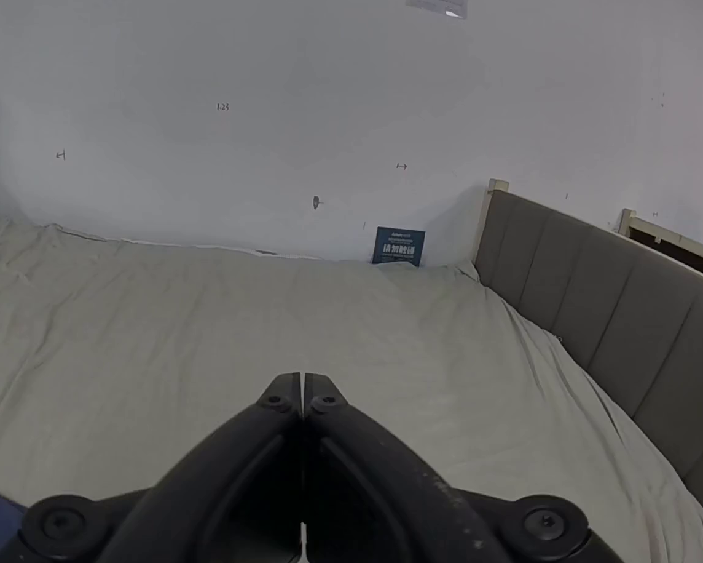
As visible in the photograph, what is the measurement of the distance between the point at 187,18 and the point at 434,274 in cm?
119.6

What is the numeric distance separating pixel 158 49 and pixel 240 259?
0.771m

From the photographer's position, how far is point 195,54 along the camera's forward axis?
882 mm

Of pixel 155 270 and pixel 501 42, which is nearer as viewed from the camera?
pixel 155 270

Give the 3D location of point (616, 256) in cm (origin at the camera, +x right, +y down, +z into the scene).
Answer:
(54.3, -2.6, 58.7)

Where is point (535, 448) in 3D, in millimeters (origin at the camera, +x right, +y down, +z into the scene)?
(296, 273, 480)

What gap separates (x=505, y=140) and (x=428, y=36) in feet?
1.533

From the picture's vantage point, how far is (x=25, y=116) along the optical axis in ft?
2.722

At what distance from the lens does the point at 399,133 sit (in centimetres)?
108.8

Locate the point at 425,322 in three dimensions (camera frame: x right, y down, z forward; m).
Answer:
(0.177, 0.099, 0.829)

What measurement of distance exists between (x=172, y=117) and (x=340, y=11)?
666 mm

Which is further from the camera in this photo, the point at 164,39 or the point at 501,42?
the point at 501,42

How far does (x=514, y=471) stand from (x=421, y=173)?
0.965 metres

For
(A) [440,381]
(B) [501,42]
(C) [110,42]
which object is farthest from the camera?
(B) [501,42]

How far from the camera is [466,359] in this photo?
0.689 meters

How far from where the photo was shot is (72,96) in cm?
84.9

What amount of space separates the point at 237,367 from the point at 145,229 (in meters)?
0.815

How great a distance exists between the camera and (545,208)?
0.849 metres

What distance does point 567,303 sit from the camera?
0.720 m

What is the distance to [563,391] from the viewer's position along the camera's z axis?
58.7cm

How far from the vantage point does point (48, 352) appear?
0.449 meters

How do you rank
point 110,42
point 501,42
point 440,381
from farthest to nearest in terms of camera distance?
point 501,42 > point 110,42 > point 440,381

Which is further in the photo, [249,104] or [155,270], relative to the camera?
[249,104]
